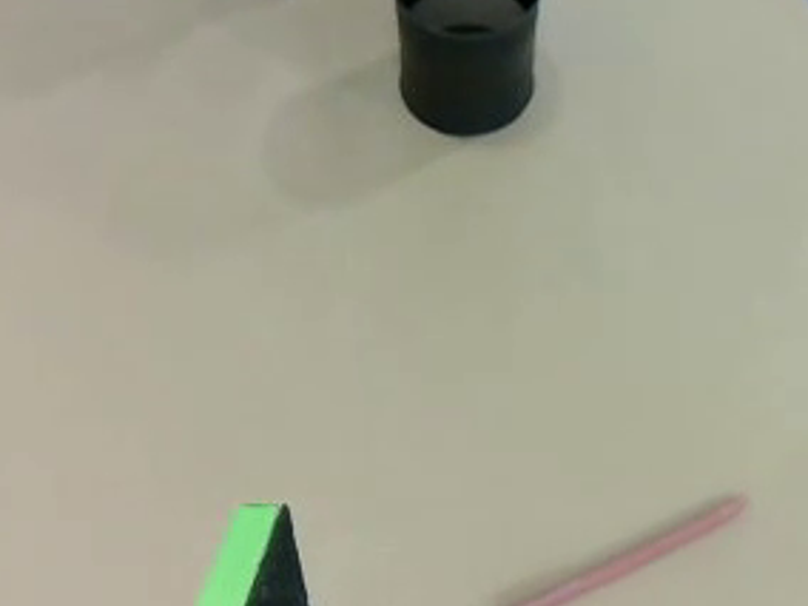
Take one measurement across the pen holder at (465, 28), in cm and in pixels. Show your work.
Physical size: about 7.1 cm
Opposite edges: (399, 28), (533, 28)
Size in pixels = 533 - 399 = 134 px
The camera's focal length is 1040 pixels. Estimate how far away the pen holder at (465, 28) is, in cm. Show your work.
Distance = focal length * physical size / size in pixels = 1040 * 7.1 / 134 = 55.1 cm
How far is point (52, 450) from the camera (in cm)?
50.1
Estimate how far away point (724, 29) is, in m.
0.657
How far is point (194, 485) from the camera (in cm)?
50.1
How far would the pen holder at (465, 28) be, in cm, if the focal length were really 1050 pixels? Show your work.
Distance = focal length * physical size / size in pixels = 1050 * 7.1 / 134 = 55.6 cm
